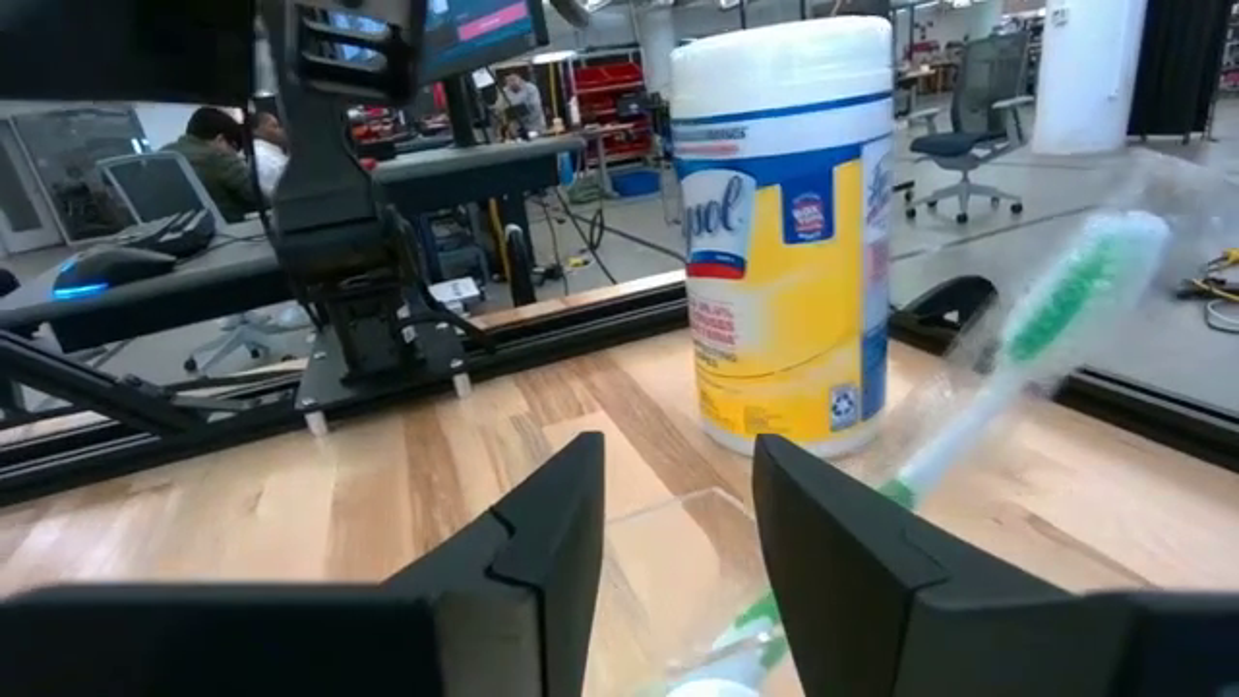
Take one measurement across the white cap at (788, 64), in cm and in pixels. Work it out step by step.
Actual size: about 10.1 cm
Endpoints: (671, 81), (892, 50)
Size in pixels = sqrt((892 - 671)^2 + (81 - 50)^2) = 223 px
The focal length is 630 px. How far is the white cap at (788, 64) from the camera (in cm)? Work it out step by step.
Distance = focal length * actual size / size in pixels = 630 * 10.1 / 223 = 28.5 cm
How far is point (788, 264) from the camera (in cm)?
29.4
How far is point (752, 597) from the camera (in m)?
0.255
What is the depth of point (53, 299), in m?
0.703
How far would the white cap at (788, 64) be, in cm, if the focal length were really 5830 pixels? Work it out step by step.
Distance = focal length * actual size / size in pixels = 5830 * 10.1 / 223 = 264.0 cm
